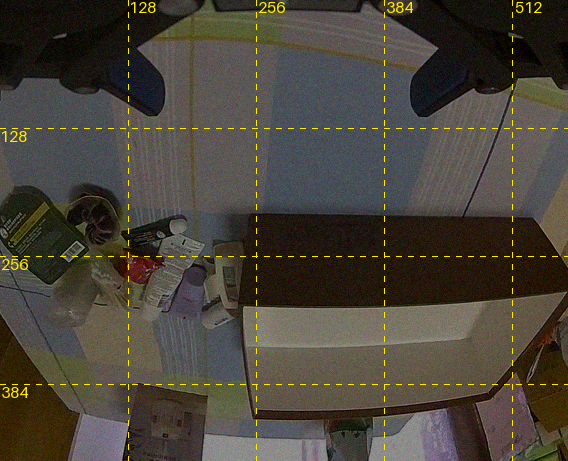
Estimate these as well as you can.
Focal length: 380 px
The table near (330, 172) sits 35.0 cm from the camera.
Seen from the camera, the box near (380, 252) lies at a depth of 34.0 cm.
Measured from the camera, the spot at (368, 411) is 45.2 cm away.
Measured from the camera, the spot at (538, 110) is 29.8 cm away.
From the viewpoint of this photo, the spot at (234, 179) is 35.6 cm away.
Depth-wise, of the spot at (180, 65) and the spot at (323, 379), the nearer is the spot at (180, 65).
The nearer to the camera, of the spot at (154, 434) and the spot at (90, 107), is the spot at (90, 107).
